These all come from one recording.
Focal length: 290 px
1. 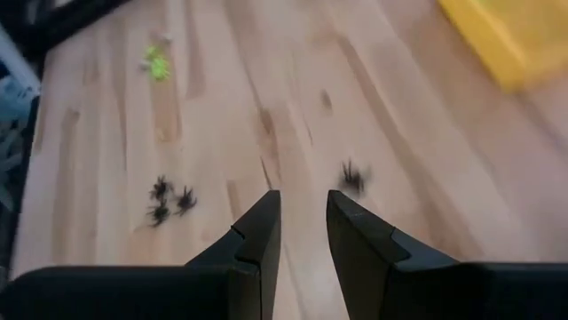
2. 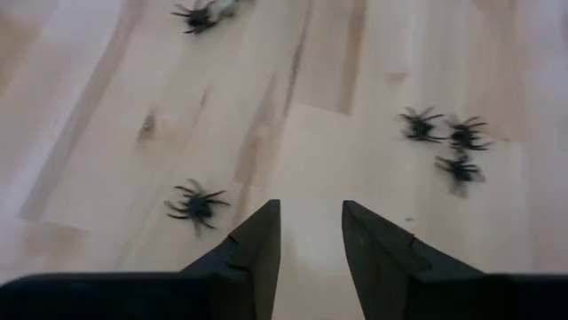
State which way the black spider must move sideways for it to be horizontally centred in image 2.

left

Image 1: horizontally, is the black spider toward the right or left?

left

